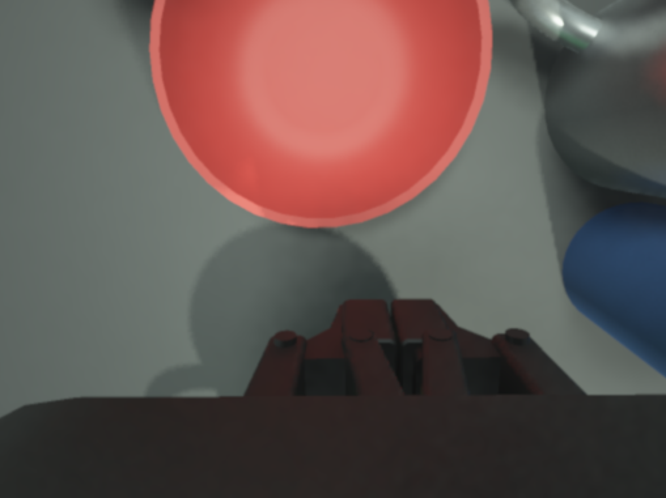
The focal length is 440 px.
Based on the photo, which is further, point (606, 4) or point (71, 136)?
point (71, 136)

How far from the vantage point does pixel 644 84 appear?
101 millimetres

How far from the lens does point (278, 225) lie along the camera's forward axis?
0.572 ft

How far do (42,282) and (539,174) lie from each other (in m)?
0.21

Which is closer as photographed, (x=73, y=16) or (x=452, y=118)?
(x=452, y=118)

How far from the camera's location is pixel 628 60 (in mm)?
107

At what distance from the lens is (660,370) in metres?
0.12

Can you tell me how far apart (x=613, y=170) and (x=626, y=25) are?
40 mm

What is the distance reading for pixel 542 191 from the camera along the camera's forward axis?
16.4 centimetres

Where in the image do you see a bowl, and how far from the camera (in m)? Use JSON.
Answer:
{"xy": [321, 97], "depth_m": 0.158}

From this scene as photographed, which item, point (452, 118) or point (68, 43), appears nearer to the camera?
point (452, 118)

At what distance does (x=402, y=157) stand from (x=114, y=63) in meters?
0.11

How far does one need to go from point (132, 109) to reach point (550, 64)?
0.507 ft

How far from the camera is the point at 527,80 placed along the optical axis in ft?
0.51

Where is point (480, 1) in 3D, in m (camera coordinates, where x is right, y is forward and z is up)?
(0.043, 0.128, 0.072)

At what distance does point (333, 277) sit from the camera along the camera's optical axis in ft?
0.58

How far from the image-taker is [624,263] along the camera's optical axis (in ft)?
0.43

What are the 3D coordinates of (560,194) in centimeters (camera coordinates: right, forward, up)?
(8.5, 16.4, 2.1)
